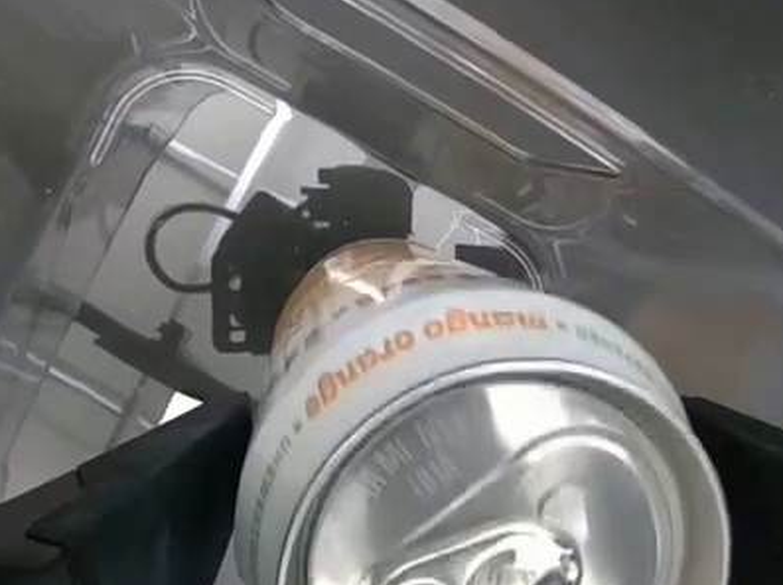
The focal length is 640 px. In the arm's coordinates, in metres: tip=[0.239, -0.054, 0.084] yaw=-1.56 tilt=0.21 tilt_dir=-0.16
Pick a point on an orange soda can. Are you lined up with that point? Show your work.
Orange soda can: at (462, 442)
Going straight down, the gripper lands at: (469, 414)
Error right in the picture ~ -0.006 m
Error up in the picture ~ 0.009 m, after correcting for the viewing angle (in raw pixels, the point is below the landing spot)
Picture right, in the arm's axes = (cos(yaw), sin(yaw)) = (cos(-1.56), sin(-1.56)) = (0.011, -1.000)
Picture up, in the arm's axes = (-sin(yaw), cos(yaw)) = (1.000, 0.011)
Move = error right * picture right + error up * picture up = -0.006 * (0.011, -1.000) + 0.009 * (1.000, 0.011) = (0.009, 0.006) m
New position = tip + move = (0.239, -0.054) + (0.009, 0.006) = (0.248, -0.048) m
Distance to move = sqrt(0.009**2 + 0.006**2) = 0.011 m
Lined up (within 0.02 m)? 0.011 < 0.02, so yes
